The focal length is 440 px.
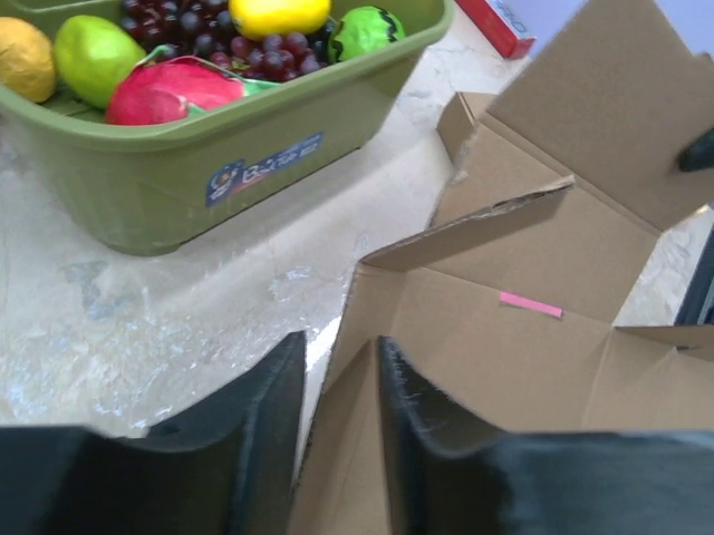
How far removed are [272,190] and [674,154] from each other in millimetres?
316

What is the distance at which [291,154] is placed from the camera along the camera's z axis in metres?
0.377

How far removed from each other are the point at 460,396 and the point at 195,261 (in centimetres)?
27.1

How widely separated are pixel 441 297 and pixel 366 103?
271 mm

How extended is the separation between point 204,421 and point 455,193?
13.2cm

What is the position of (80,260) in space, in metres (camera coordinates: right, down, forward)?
(-0.231, -0.009, 0.352)

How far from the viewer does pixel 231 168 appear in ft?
1.056

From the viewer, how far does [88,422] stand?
0.301 meters

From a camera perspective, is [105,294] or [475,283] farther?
[105,294]

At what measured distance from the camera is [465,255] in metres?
0.192

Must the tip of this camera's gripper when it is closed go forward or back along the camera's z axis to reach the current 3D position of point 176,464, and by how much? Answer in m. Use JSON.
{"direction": "back", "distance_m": 0.106}

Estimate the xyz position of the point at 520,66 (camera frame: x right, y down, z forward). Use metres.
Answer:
(0.261, -0.343, 0.722)

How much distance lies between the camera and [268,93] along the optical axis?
0.909 ft

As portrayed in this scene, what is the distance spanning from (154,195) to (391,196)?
266 millimetres

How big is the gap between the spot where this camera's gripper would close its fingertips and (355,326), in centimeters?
0.9

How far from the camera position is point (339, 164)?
1.611ft

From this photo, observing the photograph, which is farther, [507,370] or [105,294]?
[105,294]

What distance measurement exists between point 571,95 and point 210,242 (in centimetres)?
32.0

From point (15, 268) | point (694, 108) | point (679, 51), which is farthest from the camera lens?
point (15, 268)

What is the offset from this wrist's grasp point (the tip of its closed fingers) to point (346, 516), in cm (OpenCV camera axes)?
(0.1, 7.5, 2.6)

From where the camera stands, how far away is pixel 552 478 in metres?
0.031

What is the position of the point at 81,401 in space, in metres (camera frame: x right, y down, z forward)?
(-0.200, 0.093, 0.305)

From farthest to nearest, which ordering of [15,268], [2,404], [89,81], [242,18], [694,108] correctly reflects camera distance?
1. [242,18]
2. [89,81]
3. [15,268]
4. [2,404]
5. [694,108]

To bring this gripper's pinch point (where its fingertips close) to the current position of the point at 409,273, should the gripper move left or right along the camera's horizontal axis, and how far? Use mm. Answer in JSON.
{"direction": "right", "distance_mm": 27}

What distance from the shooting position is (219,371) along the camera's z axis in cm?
34.4

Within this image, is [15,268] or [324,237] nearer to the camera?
[15,268]

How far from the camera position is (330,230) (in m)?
0.443
